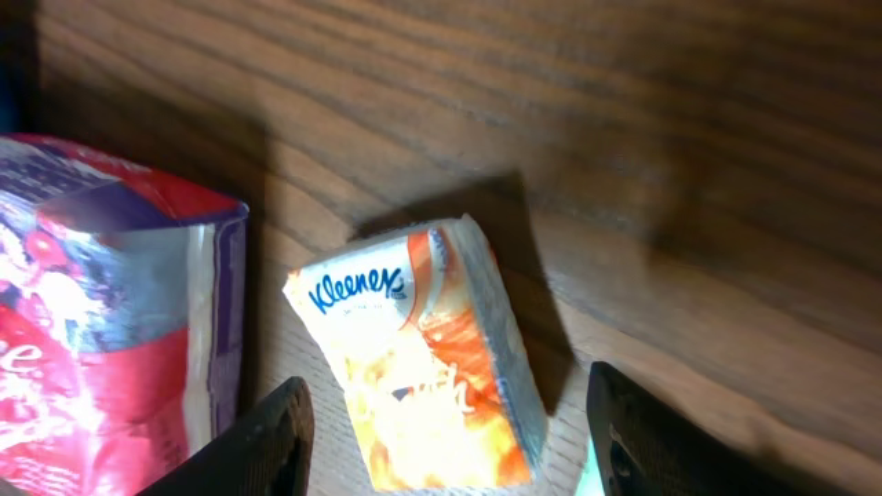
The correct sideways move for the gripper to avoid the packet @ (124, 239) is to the right.
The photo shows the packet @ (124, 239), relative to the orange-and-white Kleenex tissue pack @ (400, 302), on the left.
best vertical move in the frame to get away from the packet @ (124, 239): down
